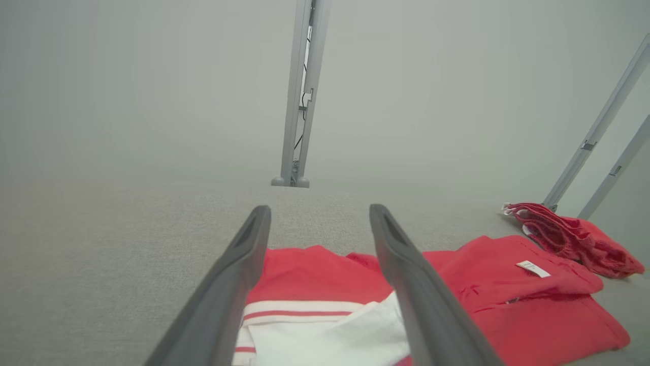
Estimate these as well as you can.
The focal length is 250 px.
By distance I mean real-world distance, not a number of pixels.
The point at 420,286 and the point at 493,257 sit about three hundred nineteen millimetres from each other.
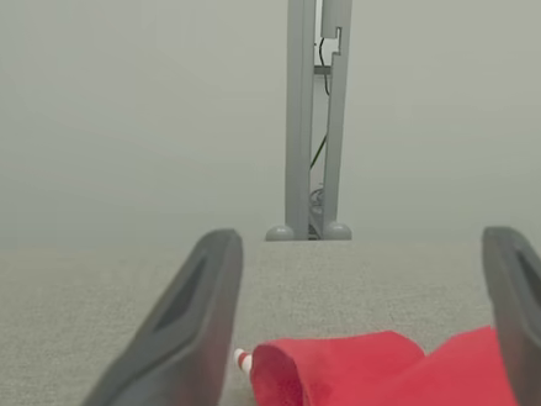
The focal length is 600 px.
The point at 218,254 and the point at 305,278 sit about three hundred forty millimetres from each other.
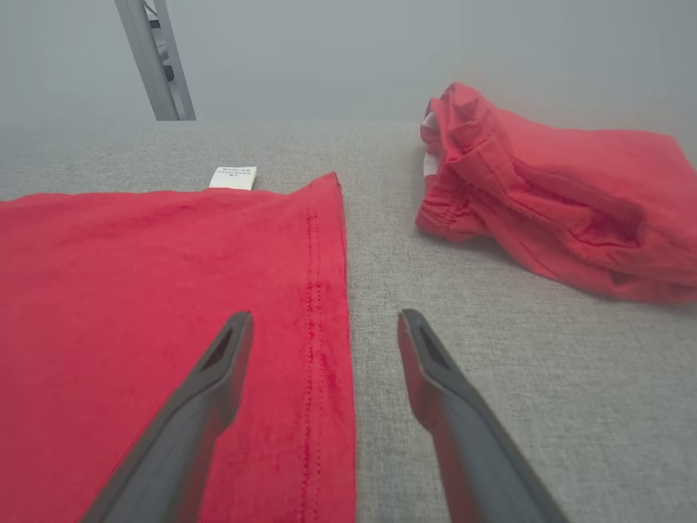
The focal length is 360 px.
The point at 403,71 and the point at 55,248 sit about five hundred forty-three millimetres from each other.
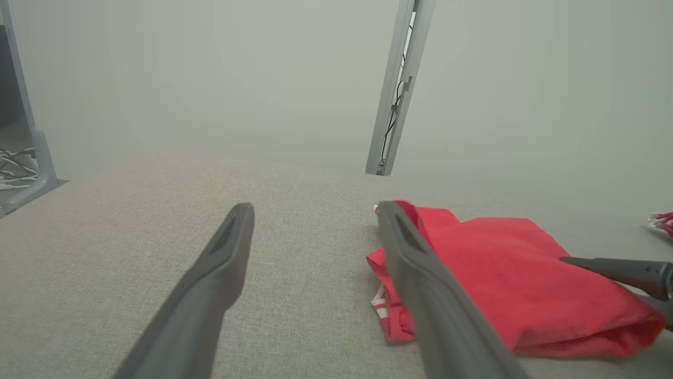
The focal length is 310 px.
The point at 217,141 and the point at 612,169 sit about one thousand twenty-one millimetres from each other.
